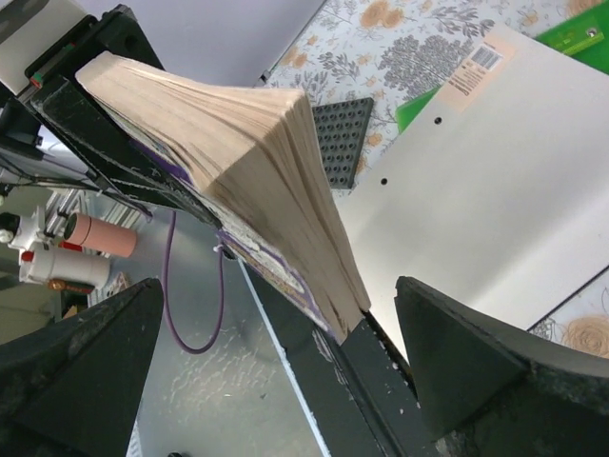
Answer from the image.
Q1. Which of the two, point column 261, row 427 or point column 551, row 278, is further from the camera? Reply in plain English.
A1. The more distant is point column 261, row 427.

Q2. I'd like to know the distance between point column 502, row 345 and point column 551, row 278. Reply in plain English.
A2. Roughly 327 millimeters in a straight line.

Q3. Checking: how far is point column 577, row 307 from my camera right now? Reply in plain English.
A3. It's about 348 millimeters away.

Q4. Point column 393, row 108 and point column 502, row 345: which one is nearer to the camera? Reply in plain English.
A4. That's point column 502, row 345.

